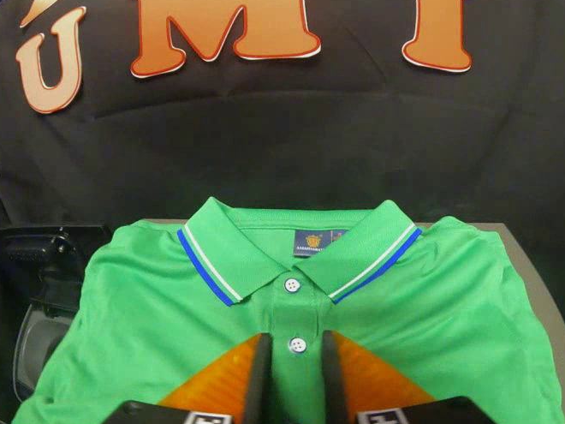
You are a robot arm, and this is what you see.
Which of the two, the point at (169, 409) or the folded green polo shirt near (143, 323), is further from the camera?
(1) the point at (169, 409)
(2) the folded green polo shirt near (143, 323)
2
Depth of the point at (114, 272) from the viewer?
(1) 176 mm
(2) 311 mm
1
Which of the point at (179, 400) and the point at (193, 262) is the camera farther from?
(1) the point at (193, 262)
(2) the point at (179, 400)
1
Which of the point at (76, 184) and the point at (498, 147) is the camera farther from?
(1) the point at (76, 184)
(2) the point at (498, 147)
1
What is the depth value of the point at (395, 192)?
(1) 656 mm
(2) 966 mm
1
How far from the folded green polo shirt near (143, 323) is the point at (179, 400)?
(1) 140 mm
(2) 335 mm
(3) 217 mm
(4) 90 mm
4
